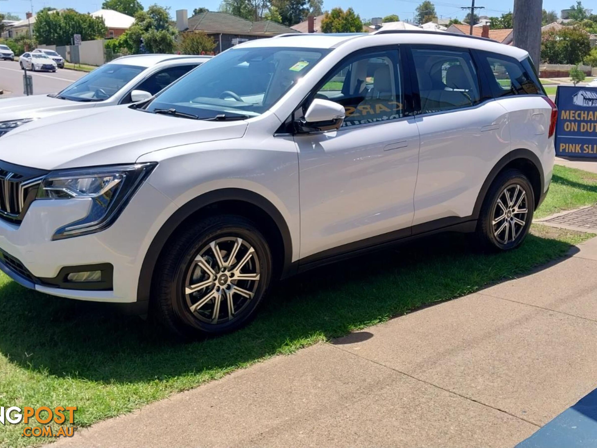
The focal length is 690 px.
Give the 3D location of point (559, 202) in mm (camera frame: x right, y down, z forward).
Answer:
(3338, -269, 8800)

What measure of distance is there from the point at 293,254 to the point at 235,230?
55 cm

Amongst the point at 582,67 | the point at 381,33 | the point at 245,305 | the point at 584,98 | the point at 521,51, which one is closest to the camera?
the point at 245,305

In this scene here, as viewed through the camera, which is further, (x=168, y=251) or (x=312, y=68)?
(x=312, y=68)

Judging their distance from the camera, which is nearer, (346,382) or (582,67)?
(346,382)

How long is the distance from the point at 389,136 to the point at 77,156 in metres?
2.23

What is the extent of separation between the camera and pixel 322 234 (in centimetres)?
479

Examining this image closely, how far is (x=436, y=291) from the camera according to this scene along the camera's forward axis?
210 inches

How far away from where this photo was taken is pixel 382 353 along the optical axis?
4.26 meters

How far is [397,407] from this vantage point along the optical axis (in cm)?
359

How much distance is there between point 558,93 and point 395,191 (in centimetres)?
846

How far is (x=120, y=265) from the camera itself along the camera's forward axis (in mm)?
3942

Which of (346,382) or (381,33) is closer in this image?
(346,382)

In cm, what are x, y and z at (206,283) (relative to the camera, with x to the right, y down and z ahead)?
(-56, 36, 423)

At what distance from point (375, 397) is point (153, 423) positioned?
116cm

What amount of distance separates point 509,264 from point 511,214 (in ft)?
1.72

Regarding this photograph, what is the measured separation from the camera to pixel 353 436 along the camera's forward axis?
332 cm

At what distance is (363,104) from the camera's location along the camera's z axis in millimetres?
5093

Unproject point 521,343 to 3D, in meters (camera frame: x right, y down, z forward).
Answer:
(1.43, 0.77, 4.40)

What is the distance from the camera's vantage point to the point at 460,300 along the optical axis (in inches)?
205

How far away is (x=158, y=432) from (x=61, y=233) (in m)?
1.29

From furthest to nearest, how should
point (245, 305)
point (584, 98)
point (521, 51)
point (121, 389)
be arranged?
point (584, 98) > point (521, 51) > point (245, 305) > point (121, 389)

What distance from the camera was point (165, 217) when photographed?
157 inches
